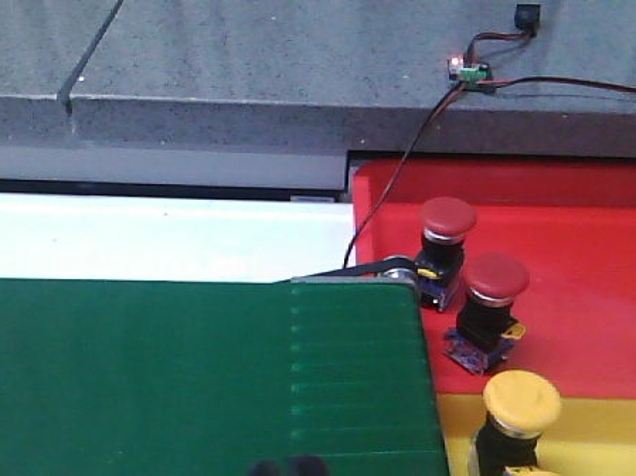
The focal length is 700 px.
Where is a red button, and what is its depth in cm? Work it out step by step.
Pixel: (493, 275)
Opposite edges: (464, 265), (526, 286)
Size in the image = sqrt((526 - 464)^2 + (286 - 265)^2) = 65 px
Real size: about 3.7 cm
Depth = focal length * real size / size in the image = 700 * 3.7 / 65 = 39.8 cm
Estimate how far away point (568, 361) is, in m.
0.469
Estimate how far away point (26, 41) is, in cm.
60.7
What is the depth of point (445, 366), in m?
0.467
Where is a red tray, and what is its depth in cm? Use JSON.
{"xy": [629, 247], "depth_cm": 55.4}
